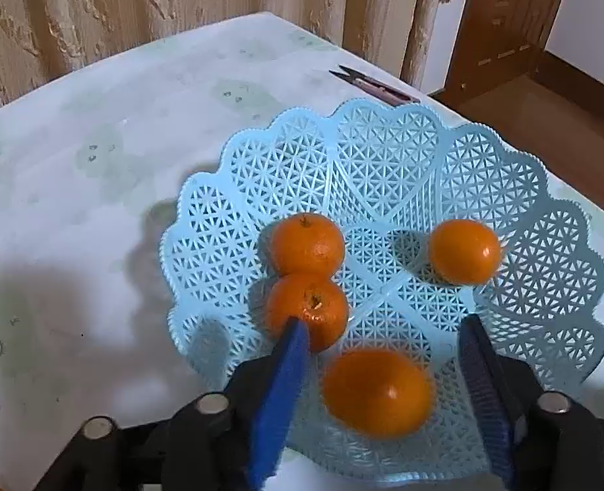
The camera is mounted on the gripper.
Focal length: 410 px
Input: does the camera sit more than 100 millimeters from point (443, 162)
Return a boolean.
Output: true
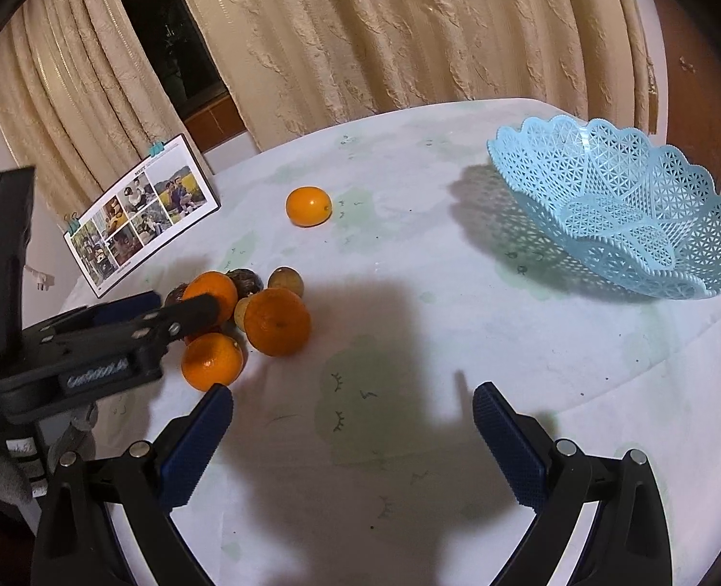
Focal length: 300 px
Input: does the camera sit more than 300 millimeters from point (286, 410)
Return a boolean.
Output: false
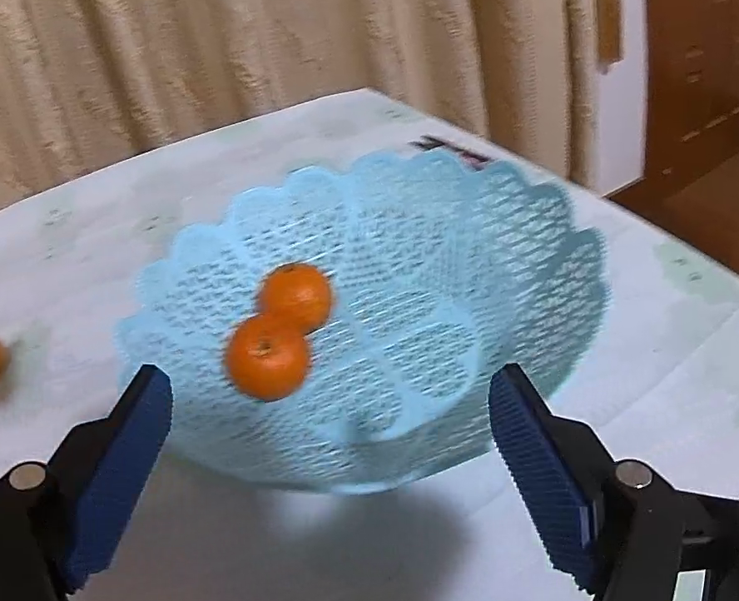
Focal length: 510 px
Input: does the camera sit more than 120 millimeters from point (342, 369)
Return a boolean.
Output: true
